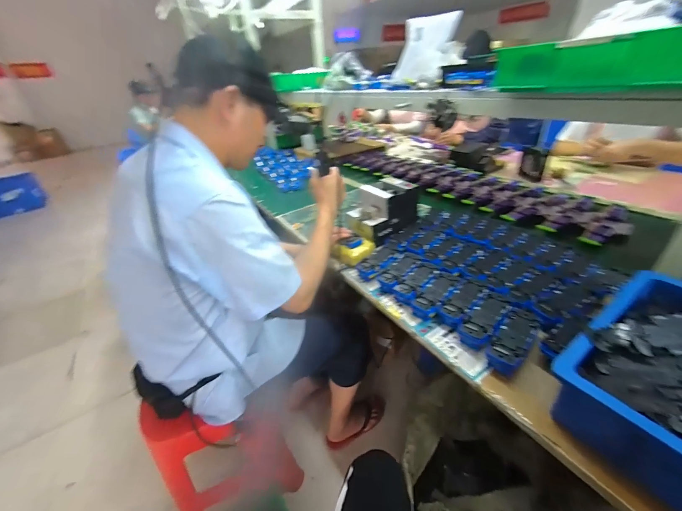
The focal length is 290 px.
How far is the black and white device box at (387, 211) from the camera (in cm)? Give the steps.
Edges: (346, 213), (417, 213)
Actual span ≈ 21.3 cm
Span in the image = 417 − 346 = 71 px
Depth = focal length × actual span ÷ span in the image = 290 × 21.3 ÷ 71 = 87.0 cm
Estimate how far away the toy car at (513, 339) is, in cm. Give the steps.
Edges: (529, 312), (496, 372)
Actual span ≈ 12.1 cm
Span in the image = √((529 − 496)² + (372 − 312)²) = 68 px
Depth = focal length × actual span ÷ span in the image = 290 × 12.1 ÷ 68 = 51.6 cm
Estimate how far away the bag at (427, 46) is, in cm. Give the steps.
Edges: (390, 81), (462, 11)
Actual span ≈ 31.3 cm
Span in the image = √((462 − 390)² + (81 − 11)²) = 100 px
Depth = focal length × actual span ÷ span in the image = 290 × 31.3 ÷ 100 = 90.8 cm
